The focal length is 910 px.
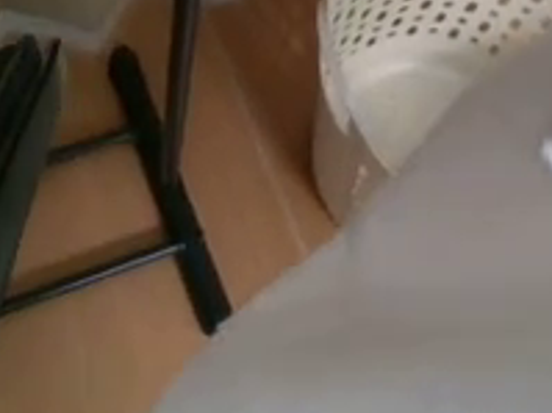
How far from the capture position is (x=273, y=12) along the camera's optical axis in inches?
50.81

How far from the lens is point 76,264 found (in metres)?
1.136

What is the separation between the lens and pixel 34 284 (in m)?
1.124

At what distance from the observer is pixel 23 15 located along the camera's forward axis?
1.135 m

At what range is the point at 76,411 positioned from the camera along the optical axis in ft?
3.581

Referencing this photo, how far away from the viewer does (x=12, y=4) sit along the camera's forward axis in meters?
1.118

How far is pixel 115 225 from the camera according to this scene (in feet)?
3.808

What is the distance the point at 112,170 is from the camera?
3.891 feet

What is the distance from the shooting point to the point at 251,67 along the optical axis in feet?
4.111

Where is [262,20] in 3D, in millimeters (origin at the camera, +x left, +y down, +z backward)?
(19, -271, -1283)
